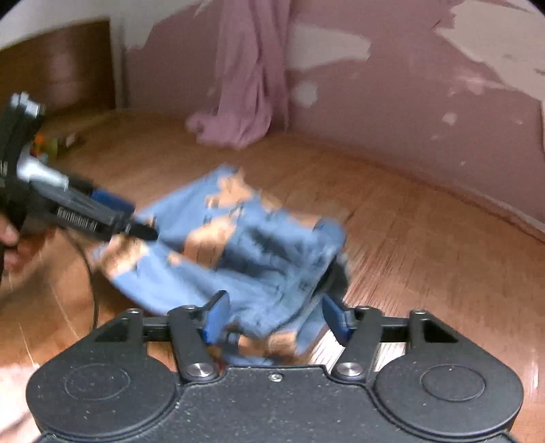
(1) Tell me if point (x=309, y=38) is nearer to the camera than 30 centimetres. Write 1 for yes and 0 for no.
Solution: 0
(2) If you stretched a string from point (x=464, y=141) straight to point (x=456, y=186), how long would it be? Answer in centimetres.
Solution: Around 10.0 centimetres, point to point.
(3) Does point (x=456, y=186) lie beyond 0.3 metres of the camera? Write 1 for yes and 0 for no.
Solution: 1
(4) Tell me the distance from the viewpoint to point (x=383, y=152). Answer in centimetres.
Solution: 51.9 centimetres or so.
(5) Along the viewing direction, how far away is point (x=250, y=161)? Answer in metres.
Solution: It's about 0.454 metres away.
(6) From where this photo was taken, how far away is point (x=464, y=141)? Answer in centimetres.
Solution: Its depth is about 38.9 centimetres.
